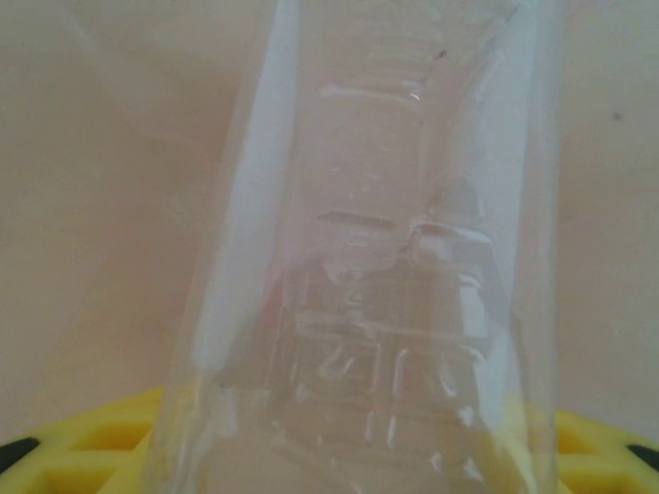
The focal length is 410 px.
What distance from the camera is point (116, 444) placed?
70 millimetres

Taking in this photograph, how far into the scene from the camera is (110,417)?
0.071 m

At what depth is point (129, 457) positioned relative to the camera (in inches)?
2.39

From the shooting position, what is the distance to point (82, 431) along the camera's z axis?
2.60 inches

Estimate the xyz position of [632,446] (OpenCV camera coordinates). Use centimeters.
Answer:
(4.8, 3.1, 6.2)

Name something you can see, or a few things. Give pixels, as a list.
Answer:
- clear plastic bottle (381, 257)
- pinkish liner (93, 206)

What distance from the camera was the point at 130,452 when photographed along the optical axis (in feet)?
0.206

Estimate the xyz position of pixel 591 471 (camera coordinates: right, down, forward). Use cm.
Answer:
(3.9, 3.2, 5.8)

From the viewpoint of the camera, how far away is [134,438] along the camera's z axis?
0.071 meters

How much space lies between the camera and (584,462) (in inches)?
2.30

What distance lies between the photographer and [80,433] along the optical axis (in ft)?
0.215
